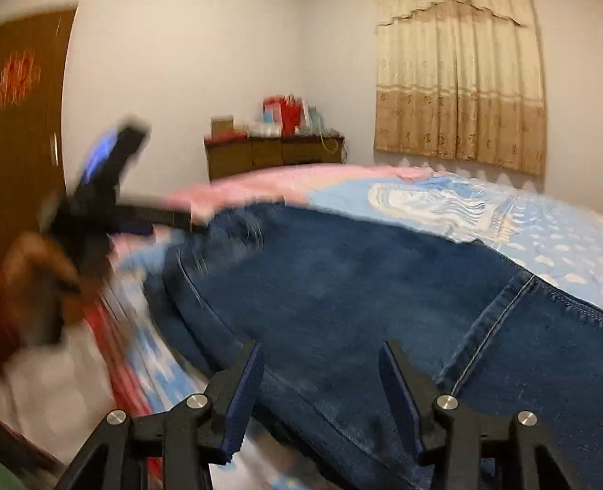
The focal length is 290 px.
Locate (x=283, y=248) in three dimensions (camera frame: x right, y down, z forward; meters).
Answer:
(-0.018, 0.004, 0.284)

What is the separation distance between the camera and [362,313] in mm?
193

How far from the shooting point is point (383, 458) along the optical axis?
9.5 cm

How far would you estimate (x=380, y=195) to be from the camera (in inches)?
25.07

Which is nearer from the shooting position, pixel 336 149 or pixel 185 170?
pixel 185 170

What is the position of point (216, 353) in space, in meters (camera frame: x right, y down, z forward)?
(-0.057, 0.069, 0.170)

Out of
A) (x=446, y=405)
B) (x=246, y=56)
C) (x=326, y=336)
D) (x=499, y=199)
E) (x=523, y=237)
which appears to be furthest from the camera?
(x=246, y=56)

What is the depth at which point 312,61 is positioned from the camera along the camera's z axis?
2.653 meters

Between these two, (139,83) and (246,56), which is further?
(246,56)

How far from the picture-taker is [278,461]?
0.116 metres

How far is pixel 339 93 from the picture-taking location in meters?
2.579

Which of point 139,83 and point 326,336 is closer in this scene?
point 326,336

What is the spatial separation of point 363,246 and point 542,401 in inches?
8.35

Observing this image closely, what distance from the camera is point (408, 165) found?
2.353 metres

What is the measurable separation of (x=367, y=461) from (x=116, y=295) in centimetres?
24.8

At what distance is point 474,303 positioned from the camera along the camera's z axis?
0.196m

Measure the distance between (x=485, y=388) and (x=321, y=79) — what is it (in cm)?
313.4

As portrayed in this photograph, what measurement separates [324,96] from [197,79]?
4.324 ft

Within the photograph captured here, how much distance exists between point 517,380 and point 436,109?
2.419m

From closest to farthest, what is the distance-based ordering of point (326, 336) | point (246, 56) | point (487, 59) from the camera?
point (326, 336), point (487, 59), point (246, 56)

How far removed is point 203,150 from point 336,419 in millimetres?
2445

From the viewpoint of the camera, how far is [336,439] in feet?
0.356

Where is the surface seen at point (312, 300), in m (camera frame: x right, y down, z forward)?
(0.008, 0.041, 0.210)
